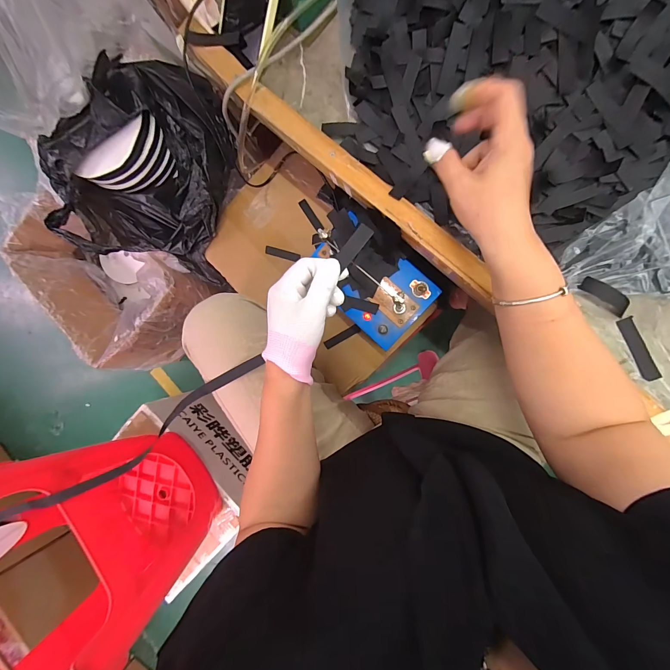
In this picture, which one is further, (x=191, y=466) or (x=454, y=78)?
(x=191, y=466)

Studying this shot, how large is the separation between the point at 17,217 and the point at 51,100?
70.0 centimetres

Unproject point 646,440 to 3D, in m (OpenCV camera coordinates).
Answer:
(0.258, 0.087, 0.263)

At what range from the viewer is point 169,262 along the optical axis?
70.4cm

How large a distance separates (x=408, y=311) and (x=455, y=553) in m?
0.29

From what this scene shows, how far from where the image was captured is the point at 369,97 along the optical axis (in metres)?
0.37

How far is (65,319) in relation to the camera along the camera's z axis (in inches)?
34.79

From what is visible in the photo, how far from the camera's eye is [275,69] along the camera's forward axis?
409 millimetres

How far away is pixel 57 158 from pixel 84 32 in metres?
0.20

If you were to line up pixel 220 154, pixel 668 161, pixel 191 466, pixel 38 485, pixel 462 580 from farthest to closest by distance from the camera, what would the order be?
pixel 191 466
pixel 220 154
pixel 38 485
pixel 668 161
pixel 462 580

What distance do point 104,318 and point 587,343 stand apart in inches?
44.89

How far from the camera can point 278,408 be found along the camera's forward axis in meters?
0.33

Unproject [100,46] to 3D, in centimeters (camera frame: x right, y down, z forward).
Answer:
(-37.7, -46.5, 51.2)

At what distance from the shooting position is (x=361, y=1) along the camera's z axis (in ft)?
1.25

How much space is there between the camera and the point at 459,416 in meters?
0.45

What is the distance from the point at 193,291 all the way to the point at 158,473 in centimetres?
49.3

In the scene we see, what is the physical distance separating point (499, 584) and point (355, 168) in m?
0.39

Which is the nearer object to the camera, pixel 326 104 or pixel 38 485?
pixel 326 104

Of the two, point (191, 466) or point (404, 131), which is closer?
point (404, 131)

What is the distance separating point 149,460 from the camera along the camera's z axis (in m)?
0.83

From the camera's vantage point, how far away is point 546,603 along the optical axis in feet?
0.56

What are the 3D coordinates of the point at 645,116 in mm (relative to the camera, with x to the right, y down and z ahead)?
(322, -227, 330)

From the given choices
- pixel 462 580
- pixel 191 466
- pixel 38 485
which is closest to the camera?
pixel 462 580
